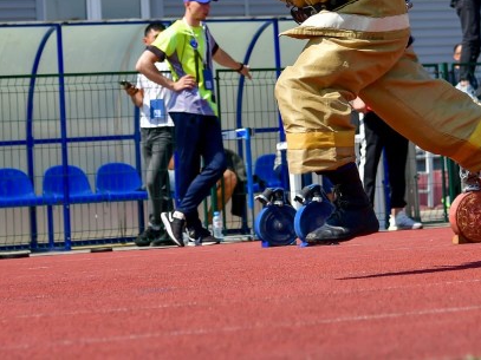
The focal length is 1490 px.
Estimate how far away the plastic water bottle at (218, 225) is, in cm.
1451.6
